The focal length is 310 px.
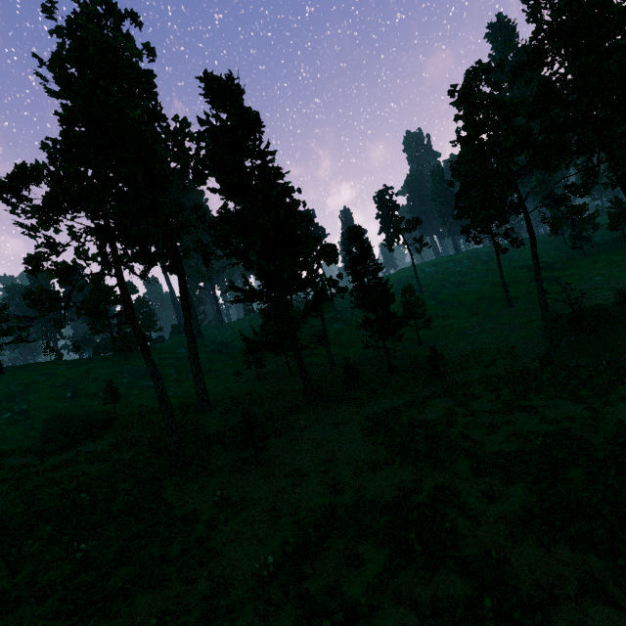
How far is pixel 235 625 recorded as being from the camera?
912 centimetres

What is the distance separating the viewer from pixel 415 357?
3688 centimetres

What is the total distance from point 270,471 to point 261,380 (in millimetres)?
25485

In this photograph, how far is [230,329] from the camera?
73875 mm

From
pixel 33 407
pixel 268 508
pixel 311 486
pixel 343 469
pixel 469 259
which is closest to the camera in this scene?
pixel 268 508

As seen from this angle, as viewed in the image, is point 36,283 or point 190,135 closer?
point 190,135

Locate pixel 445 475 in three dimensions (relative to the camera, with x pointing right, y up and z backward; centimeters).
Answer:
(601, -739, -1420)

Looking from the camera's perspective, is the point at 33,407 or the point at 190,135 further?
the point at 33,407

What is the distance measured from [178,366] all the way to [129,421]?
21.2 meters

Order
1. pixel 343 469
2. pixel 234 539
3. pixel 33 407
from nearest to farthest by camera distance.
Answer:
pixel 234 539
pixel 343 469
pixel 33 407

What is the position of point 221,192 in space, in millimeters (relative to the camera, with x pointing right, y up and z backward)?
(-8163, 10782, -27938)

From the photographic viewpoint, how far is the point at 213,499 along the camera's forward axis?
16250 mm

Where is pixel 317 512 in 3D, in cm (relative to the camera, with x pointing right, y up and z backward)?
(19, -871, -1370)

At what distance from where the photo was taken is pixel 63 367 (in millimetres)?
49594

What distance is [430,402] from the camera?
2423 cm

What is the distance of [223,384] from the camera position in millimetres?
43469

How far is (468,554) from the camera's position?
985cm

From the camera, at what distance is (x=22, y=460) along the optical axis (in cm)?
2378

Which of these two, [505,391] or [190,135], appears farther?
[190,135]

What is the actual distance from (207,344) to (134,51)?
46.2 metres

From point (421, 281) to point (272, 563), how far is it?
72.9 m

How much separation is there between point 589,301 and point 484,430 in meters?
35.4

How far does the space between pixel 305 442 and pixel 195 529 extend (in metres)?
8.79
